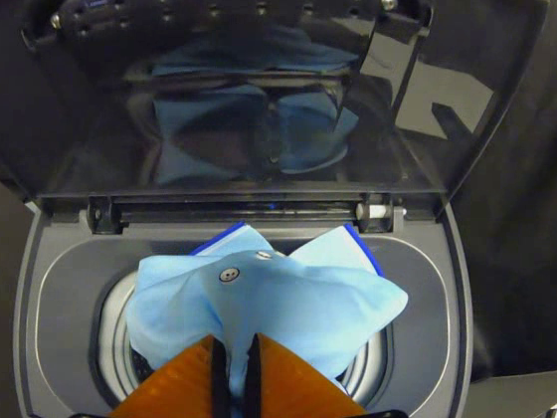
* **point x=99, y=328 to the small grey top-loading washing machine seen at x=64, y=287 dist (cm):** 6.6
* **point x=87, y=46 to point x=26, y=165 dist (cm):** 13.1
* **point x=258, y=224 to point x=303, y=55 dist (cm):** 15.2
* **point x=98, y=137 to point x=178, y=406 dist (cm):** 17.9
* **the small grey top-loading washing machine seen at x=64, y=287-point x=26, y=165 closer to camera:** point x=26, y=165
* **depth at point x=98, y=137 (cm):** 17.9
